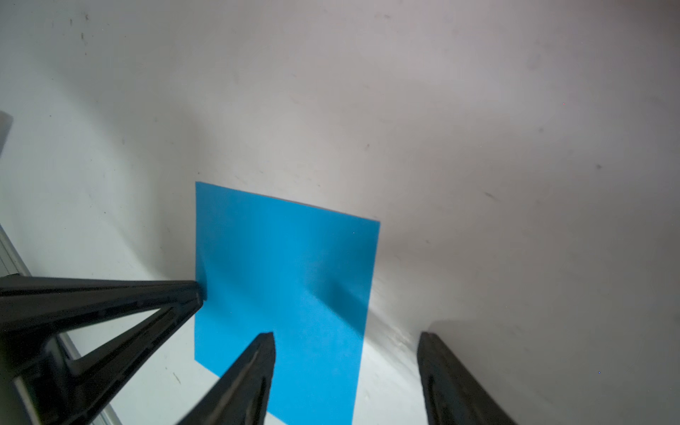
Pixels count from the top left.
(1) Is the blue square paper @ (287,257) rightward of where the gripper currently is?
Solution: No
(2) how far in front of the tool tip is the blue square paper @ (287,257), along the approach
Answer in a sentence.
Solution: The approach-axis offset between the TCP and the blue square paper @ (287,257) is 3.6 centimeters.
